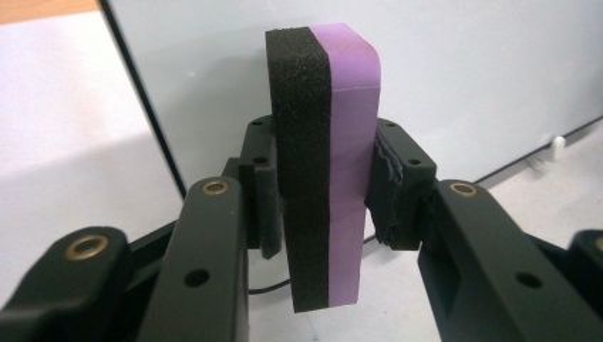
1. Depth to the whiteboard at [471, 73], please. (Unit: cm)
Approximately 18.8 cm.
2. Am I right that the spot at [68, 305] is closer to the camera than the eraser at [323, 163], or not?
Yes.
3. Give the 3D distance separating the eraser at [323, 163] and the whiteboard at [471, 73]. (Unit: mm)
Somewhere around 144 mm.
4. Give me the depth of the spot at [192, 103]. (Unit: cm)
Roughly 12.5 cm from the viewpoint.
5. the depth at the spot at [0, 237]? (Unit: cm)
Somewhere near 18.9 cm.
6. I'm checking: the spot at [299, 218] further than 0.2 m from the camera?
No.
